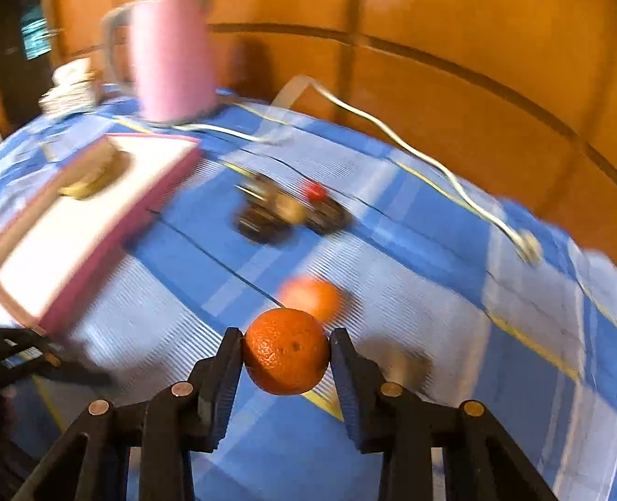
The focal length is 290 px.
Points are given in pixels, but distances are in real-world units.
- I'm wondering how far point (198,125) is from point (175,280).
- About 11.1 inches.
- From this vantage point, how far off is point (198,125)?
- About 15.5 inches.
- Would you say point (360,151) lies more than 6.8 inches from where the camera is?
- Yes.
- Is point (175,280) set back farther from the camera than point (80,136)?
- No.
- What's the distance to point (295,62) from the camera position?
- About 16.8 inches.
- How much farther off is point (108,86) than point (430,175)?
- About 11.5 inches.
